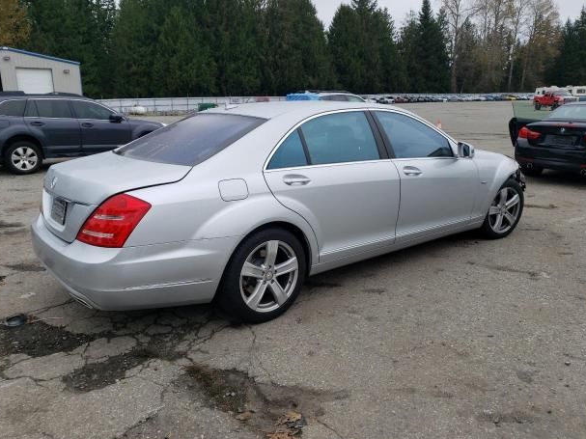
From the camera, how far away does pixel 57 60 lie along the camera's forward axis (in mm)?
27963

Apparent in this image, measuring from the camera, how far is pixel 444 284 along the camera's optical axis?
175 inches

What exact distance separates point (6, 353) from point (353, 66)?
65.1 meters

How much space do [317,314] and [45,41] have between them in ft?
173

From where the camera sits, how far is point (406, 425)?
104 inches

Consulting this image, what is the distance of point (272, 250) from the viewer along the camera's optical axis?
3594 millimetres

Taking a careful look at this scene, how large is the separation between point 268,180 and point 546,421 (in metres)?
2.15

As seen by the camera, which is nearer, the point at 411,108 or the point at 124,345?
the point at 124,345

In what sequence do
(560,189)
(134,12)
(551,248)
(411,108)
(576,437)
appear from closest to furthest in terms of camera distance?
(576,437) < (551,248) < (560,189) < (411,108) < (134,12)

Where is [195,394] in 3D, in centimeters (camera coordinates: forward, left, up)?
(288, 54, -97)

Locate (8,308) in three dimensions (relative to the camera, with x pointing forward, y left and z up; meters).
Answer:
(3.95, 2.18, -0.68)

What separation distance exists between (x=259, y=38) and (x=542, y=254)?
55.7 meters

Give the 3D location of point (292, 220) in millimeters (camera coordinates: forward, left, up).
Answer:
(3653, 7, -7)

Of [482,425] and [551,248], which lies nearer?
[482,425]

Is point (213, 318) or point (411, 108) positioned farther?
point (411, 108)

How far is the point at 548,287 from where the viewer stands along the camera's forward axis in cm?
440

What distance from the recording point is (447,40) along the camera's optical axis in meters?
79.6

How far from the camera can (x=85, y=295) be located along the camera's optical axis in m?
3.17

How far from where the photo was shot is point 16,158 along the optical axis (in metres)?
9.94

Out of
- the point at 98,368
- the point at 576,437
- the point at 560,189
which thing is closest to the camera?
the point at 576,437

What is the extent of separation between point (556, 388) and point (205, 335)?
2171mm

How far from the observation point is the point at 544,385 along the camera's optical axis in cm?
297

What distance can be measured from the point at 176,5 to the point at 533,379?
5630cm
